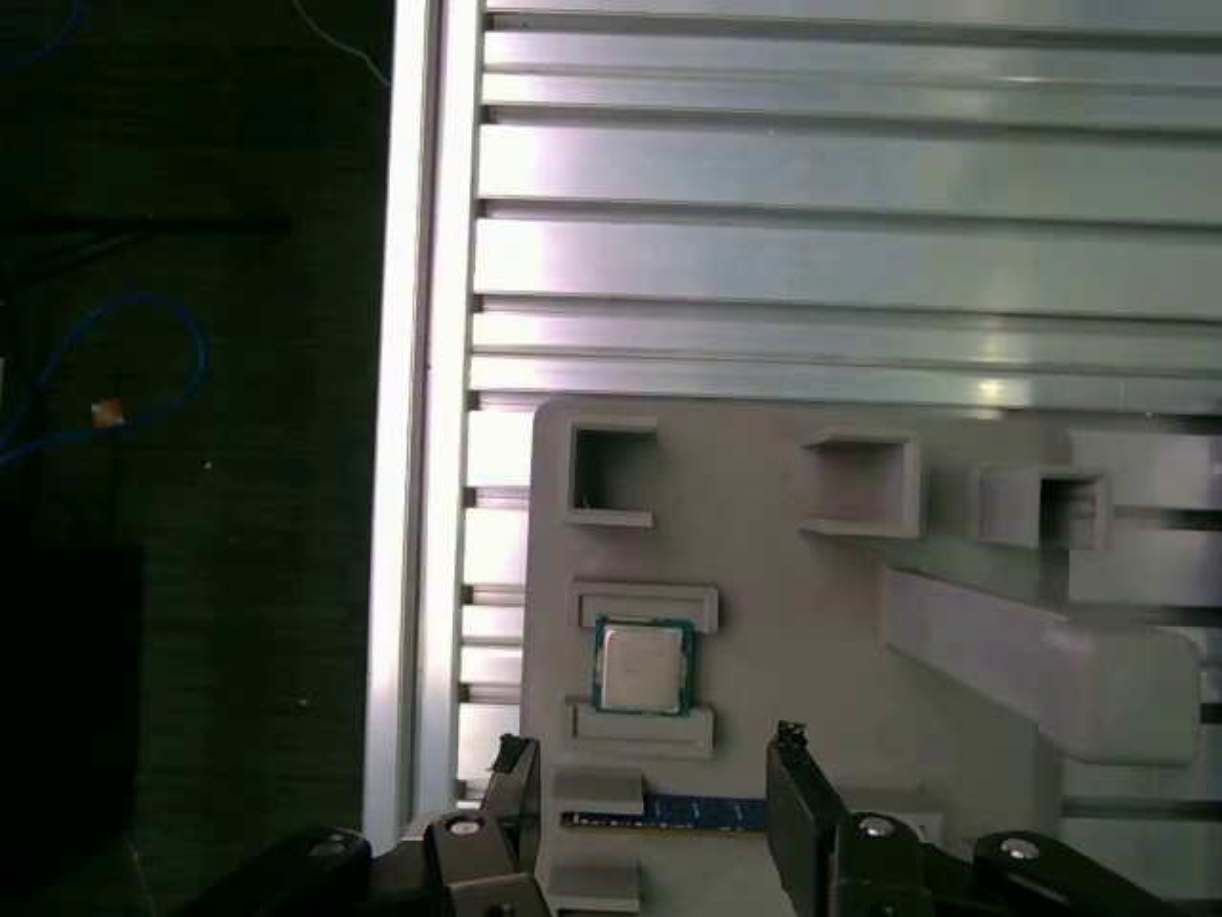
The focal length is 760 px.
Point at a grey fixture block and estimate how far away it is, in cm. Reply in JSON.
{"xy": [592, 600], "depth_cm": 29.2}
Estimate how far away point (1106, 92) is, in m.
0.313
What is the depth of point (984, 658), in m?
0.222
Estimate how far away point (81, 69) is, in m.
1.171
